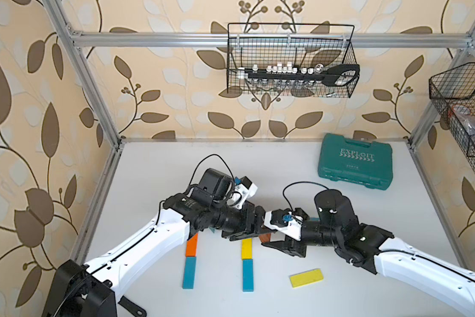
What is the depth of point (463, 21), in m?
0.908
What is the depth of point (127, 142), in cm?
124.5
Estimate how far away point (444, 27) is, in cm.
92.0
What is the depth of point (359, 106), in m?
1.138
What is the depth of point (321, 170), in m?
1.091
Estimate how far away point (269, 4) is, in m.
0.874
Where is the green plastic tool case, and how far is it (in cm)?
(341, 159), 111.0 cm
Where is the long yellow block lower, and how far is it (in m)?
(307, 277), 0.891 m
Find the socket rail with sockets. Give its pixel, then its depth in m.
(283, 74), 0.835 m
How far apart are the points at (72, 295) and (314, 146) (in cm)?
94.6
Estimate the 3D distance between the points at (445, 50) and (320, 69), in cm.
47.2
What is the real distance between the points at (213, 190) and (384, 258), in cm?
34.3
